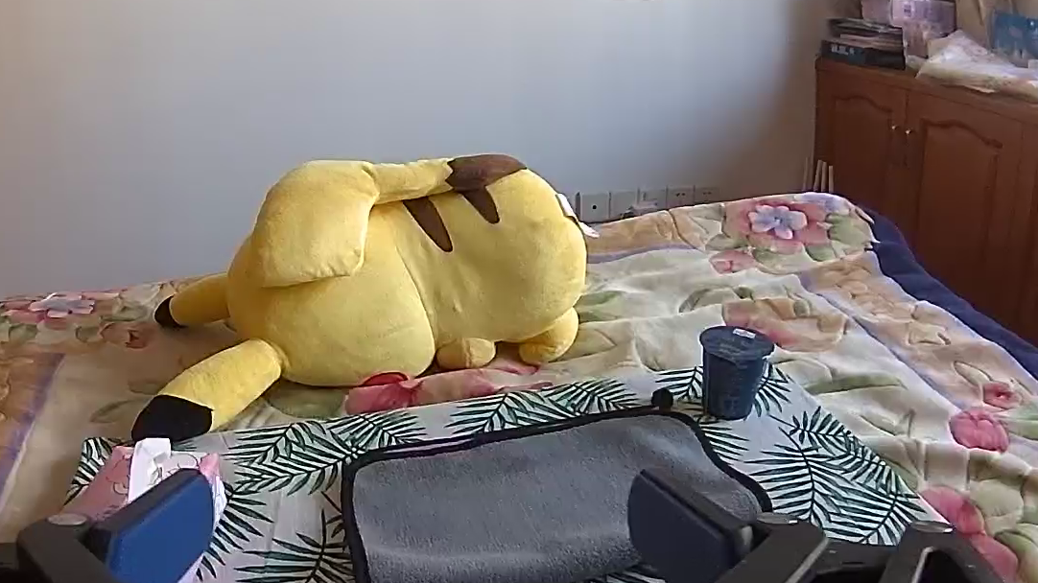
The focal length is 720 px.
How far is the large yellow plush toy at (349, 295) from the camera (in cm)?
71.0
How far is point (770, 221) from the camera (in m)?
1.002
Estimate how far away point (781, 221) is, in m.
0.997
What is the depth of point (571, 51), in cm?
160.2
